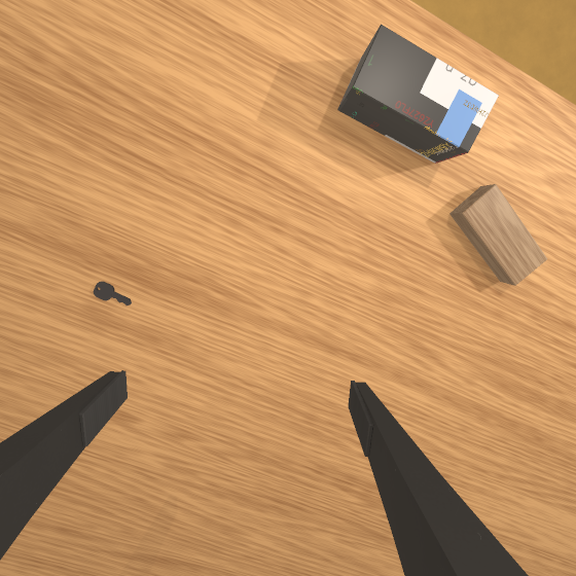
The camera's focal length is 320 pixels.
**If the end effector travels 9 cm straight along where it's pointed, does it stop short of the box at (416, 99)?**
Yes

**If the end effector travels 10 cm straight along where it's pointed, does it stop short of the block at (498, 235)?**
Yes

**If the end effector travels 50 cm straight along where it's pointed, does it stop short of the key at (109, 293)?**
No

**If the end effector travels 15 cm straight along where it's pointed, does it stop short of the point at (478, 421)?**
Yes

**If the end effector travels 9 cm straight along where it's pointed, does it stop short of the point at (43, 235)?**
Yes

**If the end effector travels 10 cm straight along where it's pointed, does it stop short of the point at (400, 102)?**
Yes

